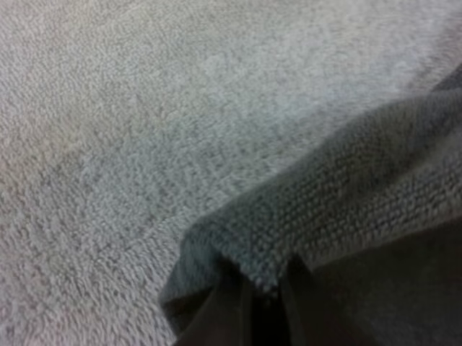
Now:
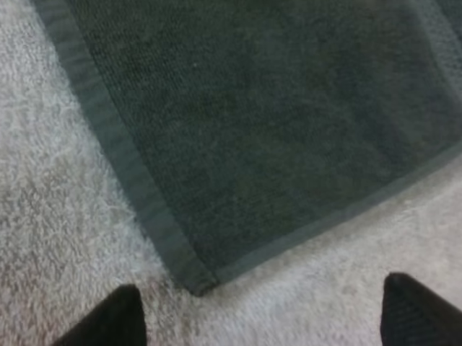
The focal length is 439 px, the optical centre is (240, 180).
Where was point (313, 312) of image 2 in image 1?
out of view
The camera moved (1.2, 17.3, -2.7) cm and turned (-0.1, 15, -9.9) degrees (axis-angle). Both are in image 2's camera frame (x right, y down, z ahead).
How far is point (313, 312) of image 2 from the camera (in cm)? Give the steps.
Match in image 1: out of view, so can't triangulate
Depth by eye ≈ 23.2 cm
